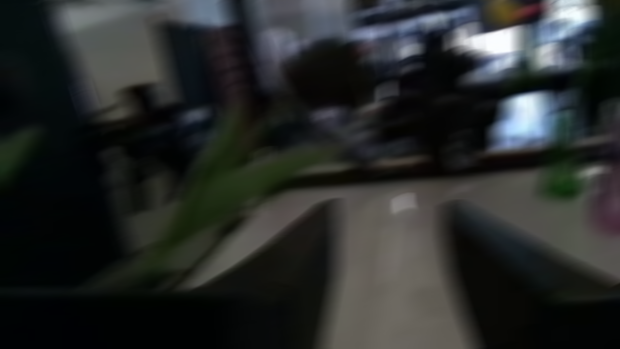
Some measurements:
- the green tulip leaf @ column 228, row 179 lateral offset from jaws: left by 71 mm
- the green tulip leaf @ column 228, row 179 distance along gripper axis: 56 mm
